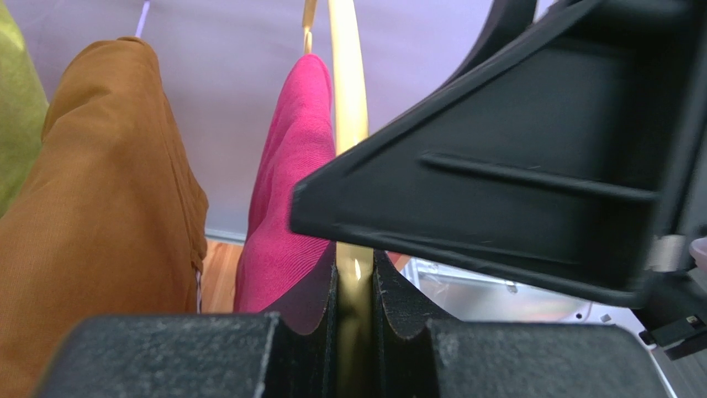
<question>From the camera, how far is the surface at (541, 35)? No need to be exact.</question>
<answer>Its depth is about 8 centimetres.</answer>
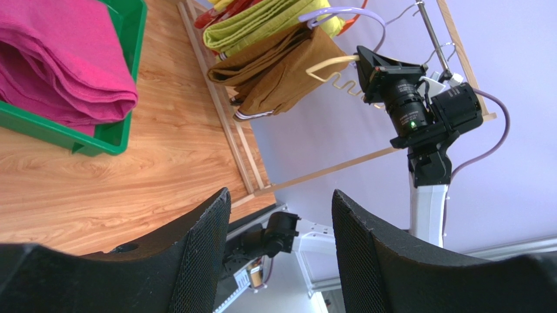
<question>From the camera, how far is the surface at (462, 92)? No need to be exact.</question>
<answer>Its depth is about 41 centimetres.</answer>
